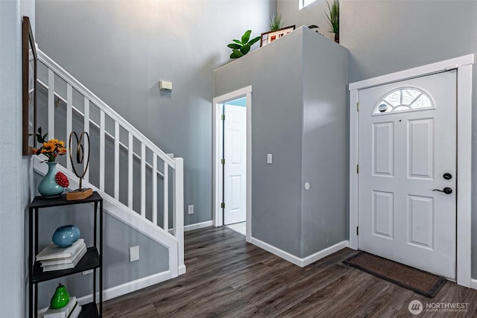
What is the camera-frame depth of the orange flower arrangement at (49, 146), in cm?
157.7
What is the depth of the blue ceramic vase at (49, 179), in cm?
157.5
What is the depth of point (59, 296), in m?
1.58
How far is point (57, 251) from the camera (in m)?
1.52
